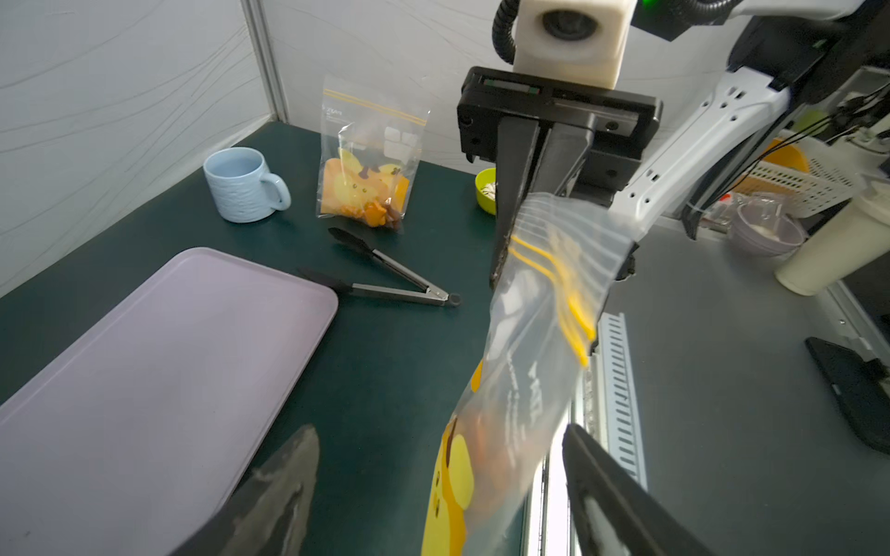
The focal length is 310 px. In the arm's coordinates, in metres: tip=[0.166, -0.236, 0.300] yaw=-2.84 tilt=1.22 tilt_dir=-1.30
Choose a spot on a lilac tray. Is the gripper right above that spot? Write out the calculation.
Lilac tray: at (134, 429)
Spot straight below the gripper: (440, 444)
Error right in the image ≈ -0.306 m
Error up in the image ≈ 0.081 m
Image right, in the arm's axes = (cos(yaw), sin(yaw)) = (cos(-2.84), sin(-2.84)) = (-0.955, -0.297)
Image up, in the arm's axes = (-sin(yaw), cos(yaw)) = (0.297, -0.955)
Move = error right × image right + error up × image up = -0.306 × (-0.955, -0.297) + 0.081 × (0.297, -0.955) = (0.316, 0.014) m
New position = tip + move = (0.166, -0.236) + (0.316, 0.014) = (0.482, -0.222) m
Distance to move = √(0.316² + 0.014²) = 0.316 m
Lined up (within 0.02 m)? 0.316 ≥ 0.02, so no
